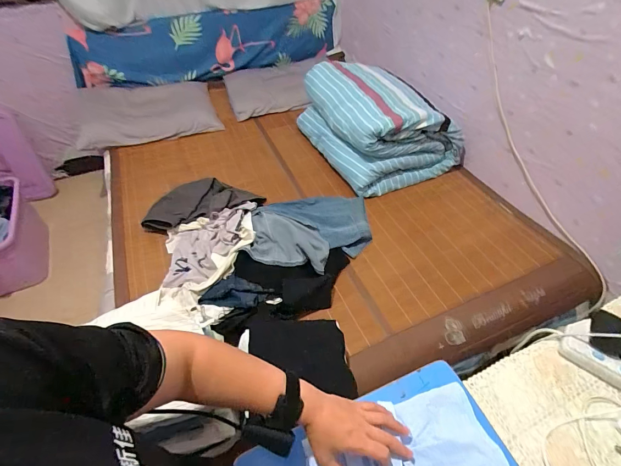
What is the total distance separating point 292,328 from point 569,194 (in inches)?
40.60

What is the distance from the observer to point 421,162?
4.617 ft

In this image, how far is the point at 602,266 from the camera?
3.440 ft

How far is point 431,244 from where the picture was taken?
1.212 metres

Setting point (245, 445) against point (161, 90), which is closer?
point (245, 445)

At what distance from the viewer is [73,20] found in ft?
5.287

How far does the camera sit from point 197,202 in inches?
50.39

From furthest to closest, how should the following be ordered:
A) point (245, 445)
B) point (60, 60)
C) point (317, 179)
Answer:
point (60, 60)
point (317, 179)
point (245, 445)

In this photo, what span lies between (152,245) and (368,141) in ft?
3.049

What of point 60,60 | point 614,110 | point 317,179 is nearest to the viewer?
point 614,110

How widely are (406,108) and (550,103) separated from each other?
1.533 ft

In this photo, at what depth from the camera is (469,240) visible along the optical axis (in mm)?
1217

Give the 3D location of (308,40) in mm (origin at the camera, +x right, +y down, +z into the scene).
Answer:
(-17, -1306, 2179)

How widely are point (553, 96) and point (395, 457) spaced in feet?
3.918

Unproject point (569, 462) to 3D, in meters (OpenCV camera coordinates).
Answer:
(0.405, 0.360, 0.502)

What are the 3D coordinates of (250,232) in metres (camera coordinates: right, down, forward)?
(-0.198, -0.003, 1.056)

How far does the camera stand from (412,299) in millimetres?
1051

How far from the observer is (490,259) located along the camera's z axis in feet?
3.785

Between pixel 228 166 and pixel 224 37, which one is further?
pixel 224 37

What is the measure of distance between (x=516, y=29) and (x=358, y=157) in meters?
0.664

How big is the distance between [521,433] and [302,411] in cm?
39.1

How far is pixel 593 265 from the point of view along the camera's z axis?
1.083 metres

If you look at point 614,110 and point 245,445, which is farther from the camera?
point 614,110
